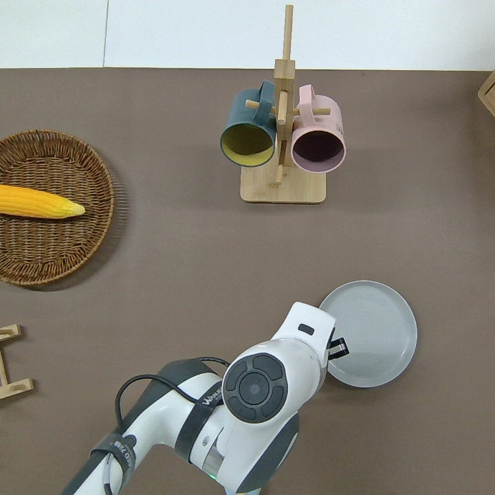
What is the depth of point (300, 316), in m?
0.639
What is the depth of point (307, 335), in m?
0.628
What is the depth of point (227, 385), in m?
0.494
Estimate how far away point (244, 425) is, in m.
0.486
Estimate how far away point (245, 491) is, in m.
0.523
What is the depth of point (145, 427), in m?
0.511
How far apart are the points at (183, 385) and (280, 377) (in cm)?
13.3
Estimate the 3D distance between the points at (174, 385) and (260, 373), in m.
0.123
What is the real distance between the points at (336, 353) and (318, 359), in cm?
13.8
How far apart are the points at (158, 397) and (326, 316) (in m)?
0.231
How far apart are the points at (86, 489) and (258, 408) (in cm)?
17.1
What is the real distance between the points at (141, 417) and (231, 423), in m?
0.104
